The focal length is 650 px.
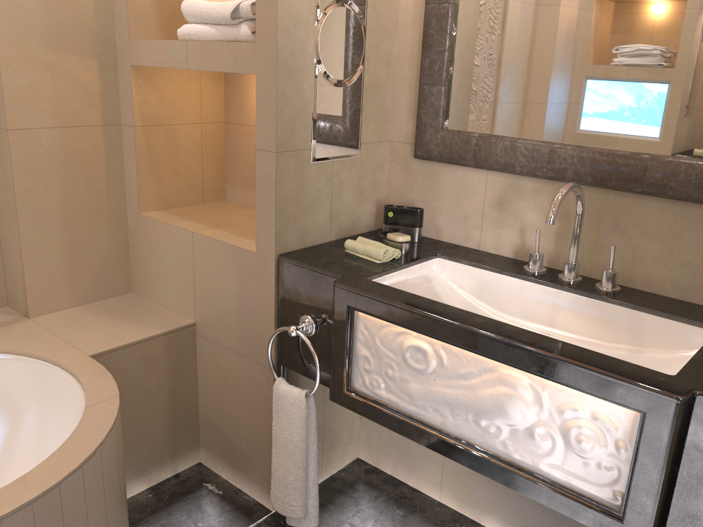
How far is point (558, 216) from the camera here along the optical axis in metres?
1.77

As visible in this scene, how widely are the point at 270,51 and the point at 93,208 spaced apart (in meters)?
0.91

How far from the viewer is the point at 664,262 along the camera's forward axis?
63.6 inches

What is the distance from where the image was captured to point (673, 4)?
4.84ft

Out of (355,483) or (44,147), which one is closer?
(44,147)

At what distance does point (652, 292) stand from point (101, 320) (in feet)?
5.39

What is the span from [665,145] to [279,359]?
1155mm

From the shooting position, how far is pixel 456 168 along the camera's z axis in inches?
76.9

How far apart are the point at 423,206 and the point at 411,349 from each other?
2.16ft

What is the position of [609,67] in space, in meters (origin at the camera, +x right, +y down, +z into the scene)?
(0.63, -0.48, 1.59)

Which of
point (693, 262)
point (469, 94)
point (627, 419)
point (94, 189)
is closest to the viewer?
point (627, 419)

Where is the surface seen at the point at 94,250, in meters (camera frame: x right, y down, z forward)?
(-0.88, -0.05, 2.23)

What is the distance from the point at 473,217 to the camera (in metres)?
1.95

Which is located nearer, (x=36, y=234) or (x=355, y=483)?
(x=36, y=234)

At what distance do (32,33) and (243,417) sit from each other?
1.31 meters

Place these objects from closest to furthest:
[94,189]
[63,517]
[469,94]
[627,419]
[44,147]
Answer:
[627,419] → [63,517] → [469,94] → [44,147] → [94,189]

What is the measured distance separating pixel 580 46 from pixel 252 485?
1.61 meters

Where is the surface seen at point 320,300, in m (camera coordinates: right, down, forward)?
(-0.08, 0.10, 1.73)

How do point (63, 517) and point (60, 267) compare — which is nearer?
point (63, 517)

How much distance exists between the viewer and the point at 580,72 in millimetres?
1640

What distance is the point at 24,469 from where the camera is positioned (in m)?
1.82

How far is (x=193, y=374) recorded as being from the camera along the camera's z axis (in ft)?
7.18

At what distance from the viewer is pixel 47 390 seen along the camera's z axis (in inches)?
72.7
